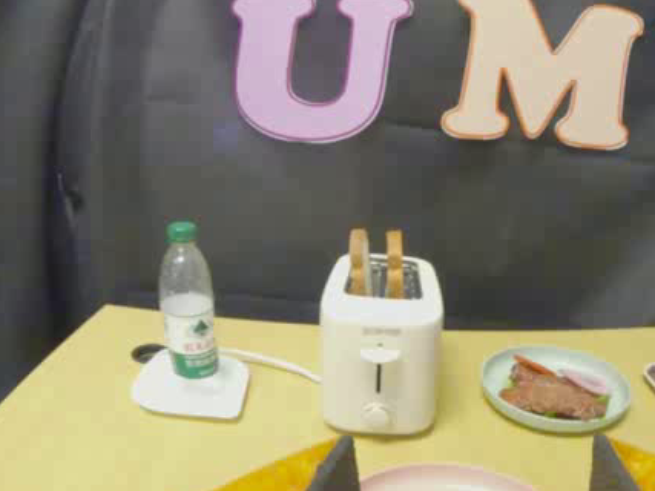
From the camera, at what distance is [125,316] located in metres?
0.74

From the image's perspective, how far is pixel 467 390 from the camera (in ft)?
1.93

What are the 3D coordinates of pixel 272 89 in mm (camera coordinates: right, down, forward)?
(-102, -280, 774)

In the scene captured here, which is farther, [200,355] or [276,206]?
[276,206]

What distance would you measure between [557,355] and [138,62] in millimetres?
872

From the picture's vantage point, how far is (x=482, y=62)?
2.381 ft

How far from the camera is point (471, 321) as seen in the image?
85.3 centimetres

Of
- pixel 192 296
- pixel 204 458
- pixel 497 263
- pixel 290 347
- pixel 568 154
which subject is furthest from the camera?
pixel 497 263

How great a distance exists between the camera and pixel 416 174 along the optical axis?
796mm

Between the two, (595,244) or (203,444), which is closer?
(203,444)

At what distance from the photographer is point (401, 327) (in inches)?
17.78

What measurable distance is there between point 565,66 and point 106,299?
3.133 feet

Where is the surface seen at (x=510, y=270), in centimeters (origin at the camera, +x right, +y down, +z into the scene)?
(31.1, 5.1, 82.1)

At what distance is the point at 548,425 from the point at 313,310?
47.1cm

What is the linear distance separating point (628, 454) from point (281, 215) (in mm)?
751

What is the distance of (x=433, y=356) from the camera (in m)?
0.46

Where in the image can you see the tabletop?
[85, 442]

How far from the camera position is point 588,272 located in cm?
80.2
